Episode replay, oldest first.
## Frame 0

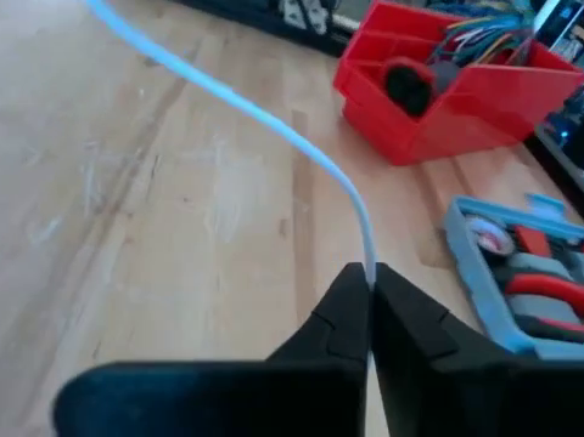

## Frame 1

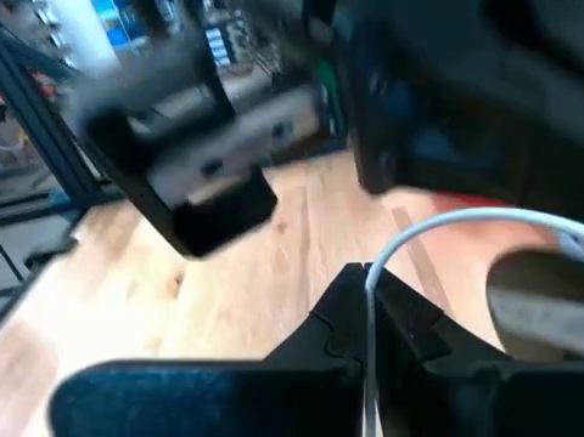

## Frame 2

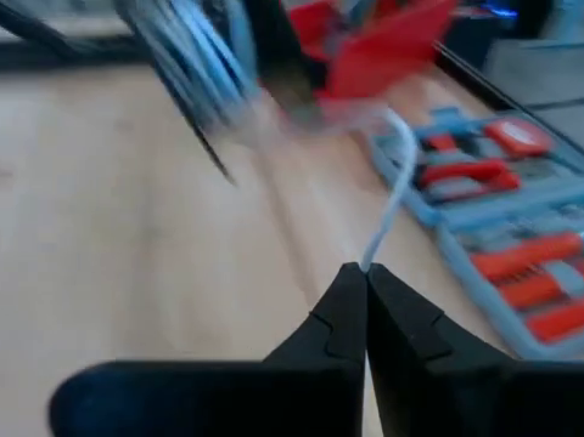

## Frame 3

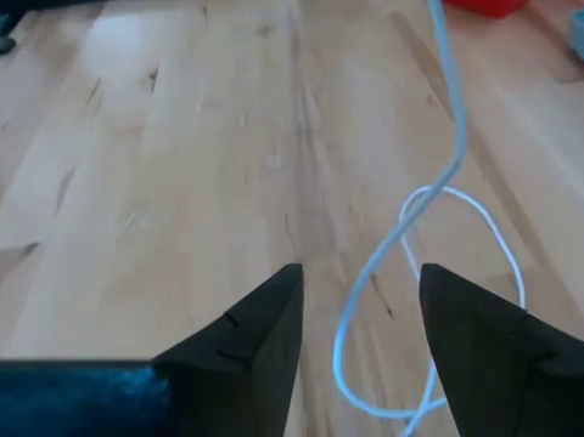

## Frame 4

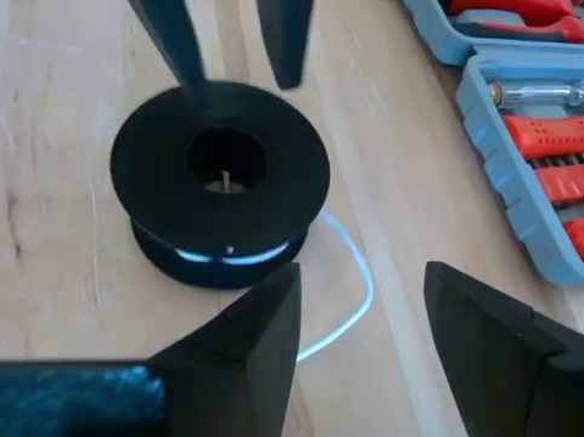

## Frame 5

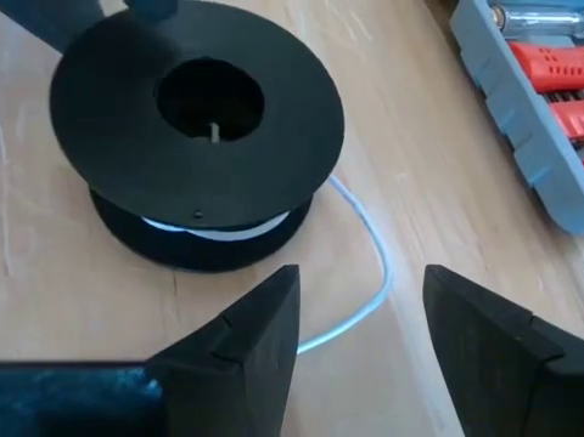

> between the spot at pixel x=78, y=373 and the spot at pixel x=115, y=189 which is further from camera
It's the spot at pixel x=115, y=189.
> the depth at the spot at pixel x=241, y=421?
Depth: 5.7 centimetres.
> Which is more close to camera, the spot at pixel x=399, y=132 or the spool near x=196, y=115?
The spool near x=196, y=115, it seems.
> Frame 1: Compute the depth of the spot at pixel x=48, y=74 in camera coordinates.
49.5 centimetres.
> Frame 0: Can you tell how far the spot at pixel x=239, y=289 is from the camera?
Close to 19.6 centimetres.
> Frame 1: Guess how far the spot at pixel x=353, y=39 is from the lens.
Roughly 8.2 centimetres from the viewpoint.
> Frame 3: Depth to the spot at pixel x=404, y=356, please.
Around 16.4 centimetres.
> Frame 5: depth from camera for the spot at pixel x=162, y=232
Estimated at 11.0 centimetres.
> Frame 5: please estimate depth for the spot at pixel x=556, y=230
14.3 centimetres, roughly.
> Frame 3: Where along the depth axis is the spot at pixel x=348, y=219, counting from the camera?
Estimated at 21.6 centimetres.
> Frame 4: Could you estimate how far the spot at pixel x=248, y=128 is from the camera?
The depth is 13.3 centimetres.
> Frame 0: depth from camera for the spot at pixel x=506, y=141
Around 43.4 centimetres.
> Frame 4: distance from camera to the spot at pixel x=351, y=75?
I'd estimate 20.1 centimetres.
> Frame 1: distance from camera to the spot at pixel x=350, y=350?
It's 6.1 centimetres away.
